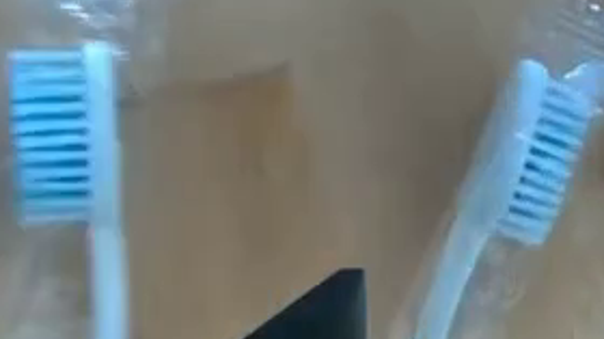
- Compute the depth of the surface at (9,182) in camera coordinates.
(A) 7cm (B) 9cm (C) 13cm (D) 19cm
- (C) 13cm
- Taking depth into account, what's the distance between the surface at (596,316) and the surface at (238,154)?
(A) 7cm (B) 16cm (C) 3cm (D) 33cm
- (A) 7cm
- The surface at (158,14) and the surface at (83,212): distance?
(A) 6cm (B) 4cm
- (B) 4cm
- Is the surface at (158,14) less than 30cm from the camera?
(A) Yes (B) No
- (A) Yes
- How far away from the viewer does the surface at (497,201) sit?
(A) 6cm (B) 12cm (C) 25cm
- (B) 12cm
- Please determine how far apart the surface at (9,182) and the surface at (497,201) are.
(A) 4cm (B) 1cm (C) 9cm (D) 2cm
- (C) 9cm
